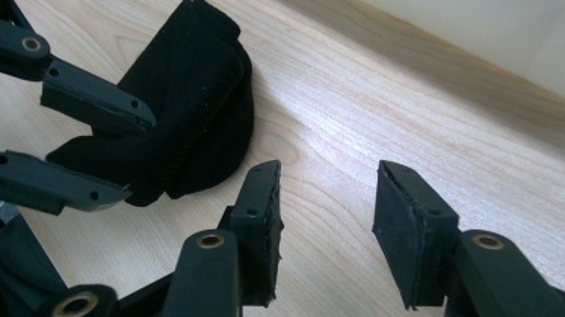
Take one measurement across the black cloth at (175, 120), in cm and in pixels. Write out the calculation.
True span ≈ 7.5 cm
Endpoints: (124, 76), (233, 171)
Span in pixels = √((233 − 124)² + (171 − 76)²) = 145 px
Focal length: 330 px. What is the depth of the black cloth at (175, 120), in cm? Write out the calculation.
Depth = focal length × true span ÷ span in pixels = 330 × 7.5 ÷ 145 = 17.1 cm
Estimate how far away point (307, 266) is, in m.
0.144
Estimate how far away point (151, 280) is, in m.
0.165
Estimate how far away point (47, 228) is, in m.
0.197
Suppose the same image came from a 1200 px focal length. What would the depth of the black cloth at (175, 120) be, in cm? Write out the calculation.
Depth = focal length × true span ÷ span in pixels = 1200 × 7.5 ÷ 145 = 62.1 cm
